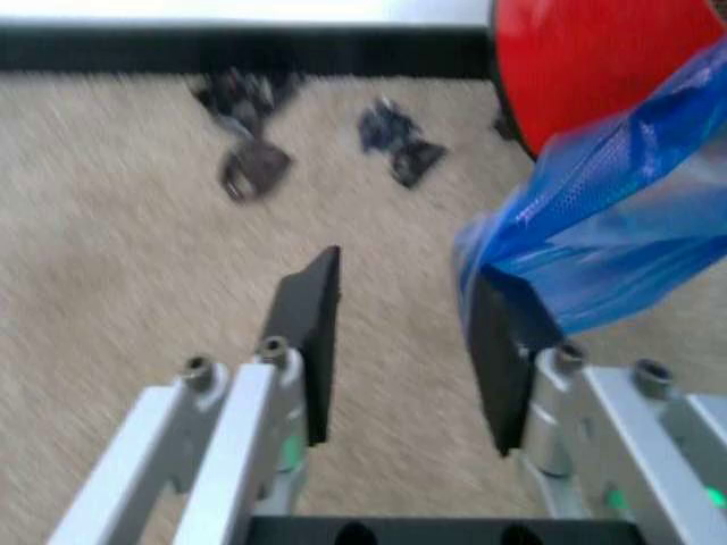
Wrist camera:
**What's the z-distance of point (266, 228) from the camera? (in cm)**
34.8

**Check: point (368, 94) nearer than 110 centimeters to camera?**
Yes.

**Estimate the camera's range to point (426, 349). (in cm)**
30.2

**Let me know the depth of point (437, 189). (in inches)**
15.1

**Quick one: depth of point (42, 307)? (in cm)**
29.9

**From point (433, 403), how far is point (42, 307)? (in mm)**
322

